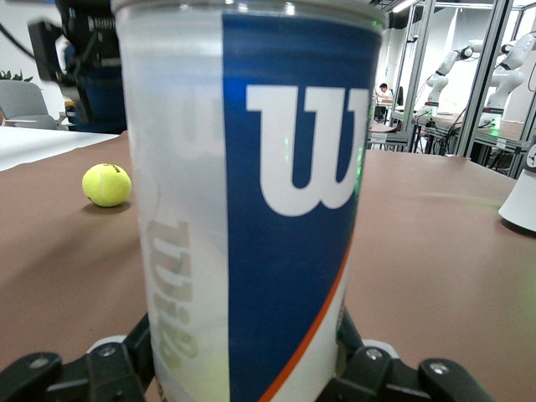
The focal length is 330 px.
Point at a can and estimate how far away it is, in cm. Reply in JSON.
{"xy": [248, 92], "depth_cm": 6.6}
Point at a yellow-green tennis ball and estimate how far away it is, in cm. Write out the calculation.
Position in the image: (106, 184)
Endpoints: (106, 163), (106, 206)
Span in pixels = 206 - 163 = 43 px
Real span: about 6.5 cm
Depth = focal length * real span / span in pixels = 330 * 6.5 / 43 = 49.9 cm
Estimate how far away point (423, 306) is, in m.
0.316
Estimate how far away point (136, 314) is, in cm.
28.1
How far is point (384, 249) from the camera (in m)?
0.425
